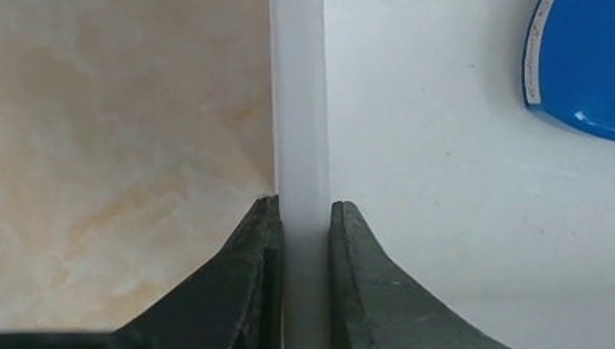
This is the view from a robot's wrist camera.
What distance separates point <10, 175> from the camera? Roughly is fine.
roughly 39 cm
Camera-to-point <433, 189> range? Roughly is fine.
roughly 19 cm
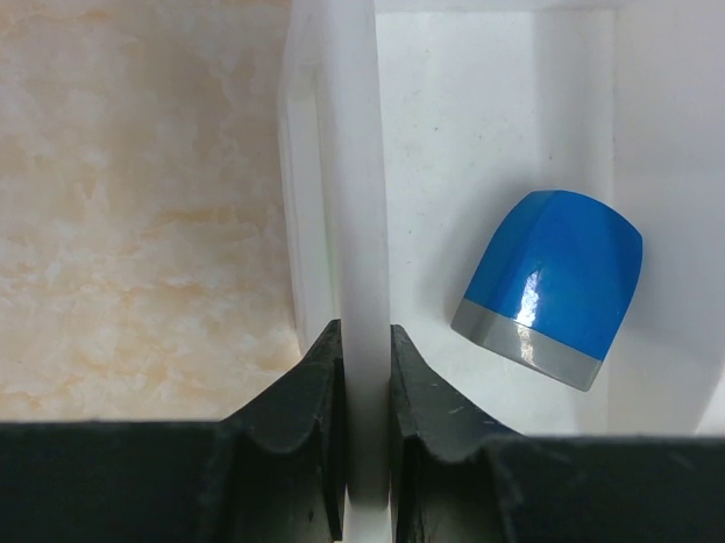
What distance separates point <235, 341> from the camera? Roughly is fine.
roughly 35 cm
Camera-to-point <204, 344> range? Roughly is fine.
roughly 35 cm
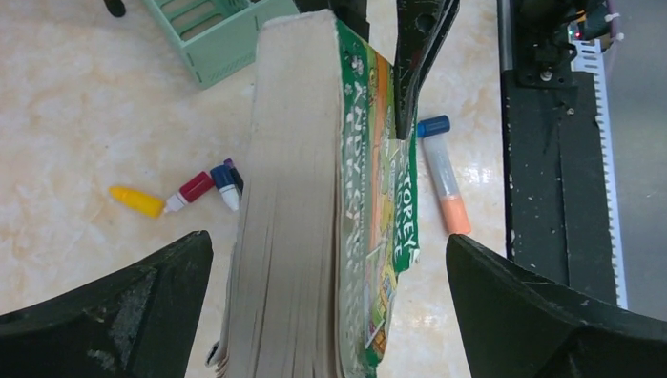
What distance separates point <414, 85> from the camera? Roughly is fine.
roughly 21 cm
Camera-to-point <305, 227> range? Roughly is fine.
roughly 11 cm
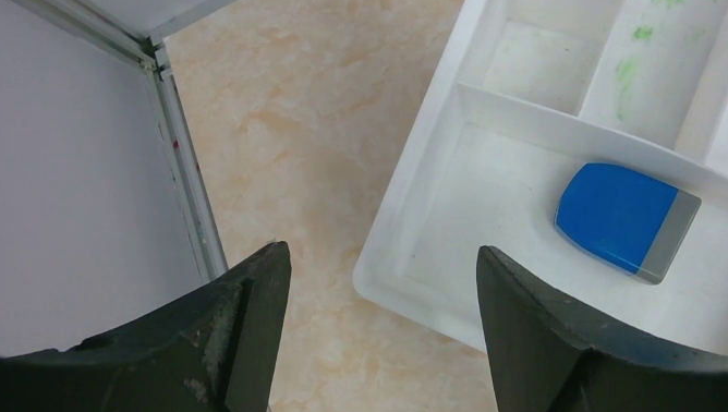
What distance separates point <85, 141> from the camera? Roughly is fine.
roughly 48 cm
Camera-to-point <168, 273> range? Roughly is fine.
roughly 52 cm
